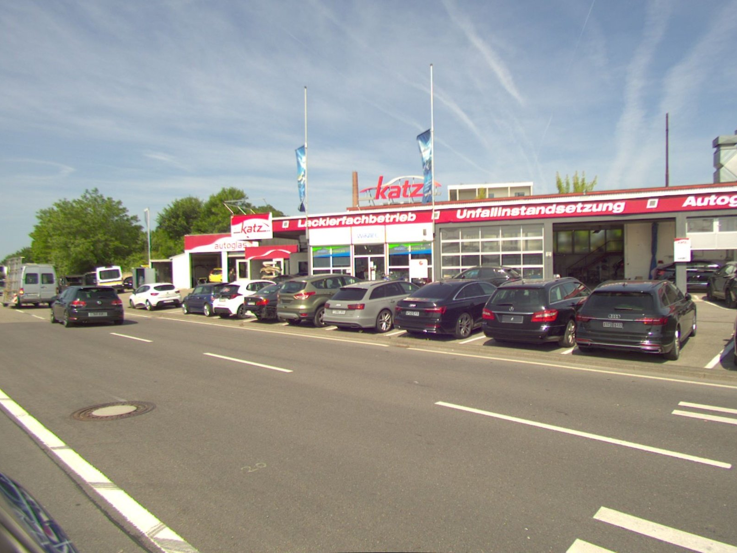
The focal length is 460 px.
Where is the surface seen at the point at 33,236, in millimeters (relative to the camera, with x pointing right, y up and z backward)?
(-52077, 6056, -74087)

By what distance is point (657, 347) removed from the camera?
25.8 feet

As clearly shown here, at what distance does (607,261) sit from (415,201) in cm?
1776

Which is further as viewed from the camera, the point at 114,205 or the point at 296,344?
the point at 114,205

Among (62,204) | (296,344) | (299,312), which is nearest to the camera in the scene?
(296,344)

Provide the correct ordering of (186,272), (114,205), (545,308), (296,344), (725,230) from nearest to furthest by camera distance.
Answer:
(545,308), (296,344), (725,230), (186,272), (114,205)

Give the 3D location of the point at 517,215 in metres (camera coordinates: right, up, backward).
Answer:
(7.48, 2.95, -22.63)

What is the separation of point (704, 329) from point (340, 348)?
30.0ft

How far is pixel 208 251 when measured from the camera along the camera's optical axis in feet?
138

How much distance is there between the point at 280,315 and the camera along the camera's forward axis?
610 inches

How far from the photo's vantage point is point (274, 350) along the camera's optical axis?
1023cm

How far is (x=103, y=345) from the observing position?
36.3 ft

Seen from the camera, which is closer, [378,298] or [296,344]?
[296,344]

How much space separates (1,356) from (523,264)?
20.2 m

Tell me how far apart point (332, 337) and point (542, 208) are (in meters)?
14.3

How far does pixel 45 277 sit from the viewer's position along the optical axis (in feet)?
91.5

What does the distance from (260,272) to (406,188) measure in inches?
620

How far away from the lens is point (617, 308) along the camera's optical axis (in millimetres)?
8277

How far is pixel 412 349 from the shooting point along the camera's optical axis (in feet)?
33.0

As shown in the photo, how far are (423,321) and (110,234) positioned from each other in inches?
2389

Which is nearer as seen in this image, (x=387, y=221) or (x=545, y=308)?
(x=545, y=308)

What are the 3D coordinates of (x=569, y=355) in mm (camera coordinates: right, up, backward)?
(3801, -1443, -8533)

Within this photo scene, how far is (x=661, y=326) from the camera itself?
798cm
